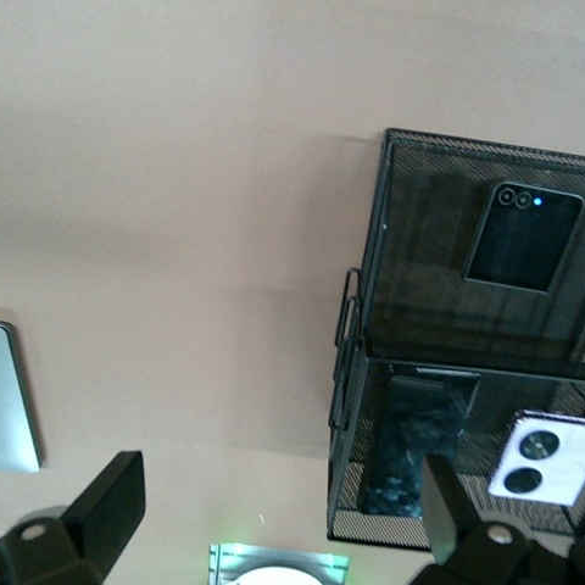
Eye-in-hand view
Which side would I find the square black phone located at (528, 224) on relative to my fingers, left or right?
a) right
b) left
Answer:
a
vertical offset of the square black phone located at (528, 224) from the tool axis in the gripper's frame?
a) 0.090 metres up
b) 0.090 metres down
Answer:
a
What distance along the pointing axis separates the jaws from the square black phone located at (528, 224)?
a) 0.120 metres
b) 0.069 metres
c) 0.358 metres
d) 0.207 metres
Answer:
d
